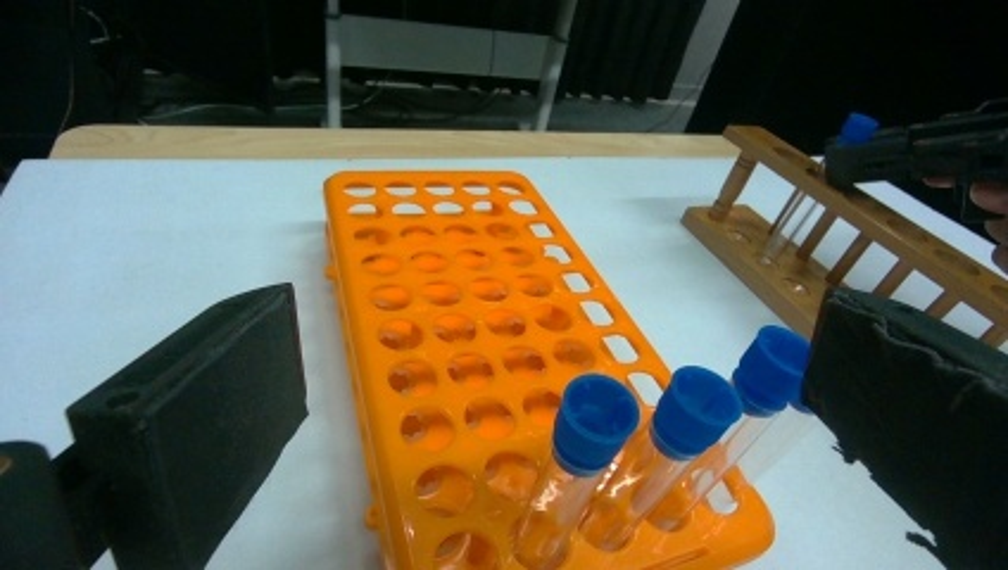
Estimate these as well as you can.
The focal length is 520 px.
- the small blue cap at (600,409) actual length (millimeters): 21
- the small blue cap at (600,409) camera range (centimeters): 11
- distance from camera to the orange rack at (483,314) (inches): 9
